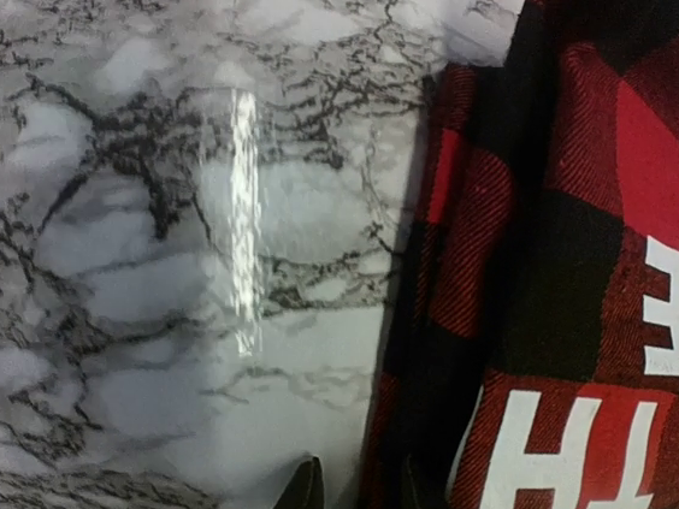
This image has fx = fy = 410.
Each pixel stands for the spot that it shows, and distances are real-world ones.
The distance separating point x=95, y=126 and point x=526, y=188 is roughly 10 cm.
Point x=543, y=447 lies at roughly 8 cm from the camera.
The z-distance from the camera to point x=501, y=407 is 8 cm.
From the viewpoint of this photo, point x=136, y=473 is 8 cm away.
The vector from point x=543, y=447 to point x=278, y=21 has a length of 12 cm.
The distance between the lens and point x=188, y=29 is 8 cm.
